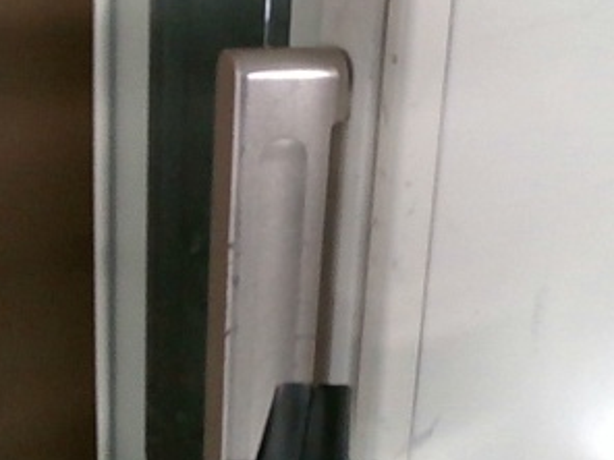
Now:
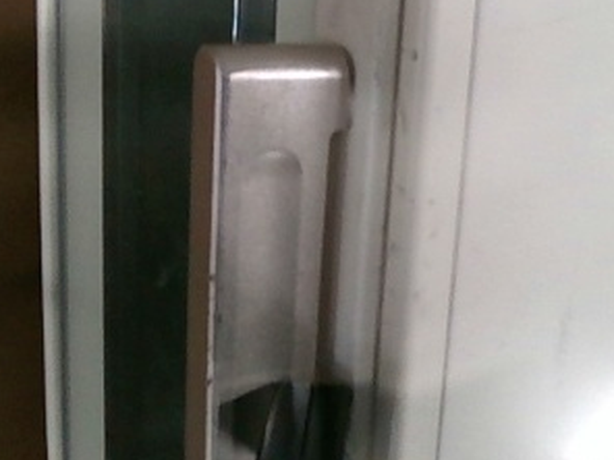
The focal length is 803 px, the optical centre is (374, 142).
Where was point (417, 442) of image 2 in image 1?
[395, 394]
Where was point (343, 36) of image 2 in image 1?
[343, 40]
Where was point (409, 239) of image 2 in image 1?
[389, 215]
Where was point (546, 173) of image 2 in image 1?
[521, 162]
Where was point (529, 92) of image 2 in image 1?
[504, 91]
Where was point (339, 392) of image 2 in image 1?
on the gripper
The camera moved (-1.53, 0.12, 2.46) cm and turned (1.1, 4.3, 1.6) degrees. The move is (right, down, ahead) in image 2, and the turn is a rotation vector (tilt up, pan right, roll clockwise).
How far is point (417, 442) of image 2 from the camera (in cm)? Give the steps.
Same point in image 1: (395, 394)
Lens distortion: small
Without the rotation = (395, 394) rotated by (-1.1, -4.3, -1.6) degrees = (342, 411)
Disparity in x = 342 - 417 = -75 px
Pixels from centre = 342 - 374 = -32 px
Depth = (focal length * move right - pixels from centre * move ahead) / disparity = (803 * (-1.53) - (-32) * 2.46) / (-75) = (-1228.59 - (-78.72)) / (-75) = -1149.87 / (-75) = 15.3 cm
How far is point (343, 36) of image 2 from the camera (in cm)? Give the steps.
Same point in image 1: (343, 40)
Lens distortion: small
Without the rotation = (343, 40) rotated by (-1.1, -4.3, -1.6) degrees = (280, 57)
Disparity in x = 280 - 343 = -63 px
Pixels from centre = 280 - 374 = -94 px
Depth = (focal length * move right - pixels from centre * move ahead) / disparity = (803 * (-1.53) - (-94) * 2.46) / (-63) = (-1228.59 - (-231.24)) / (-63) = -997.35 / (-63) = 15.8 cm
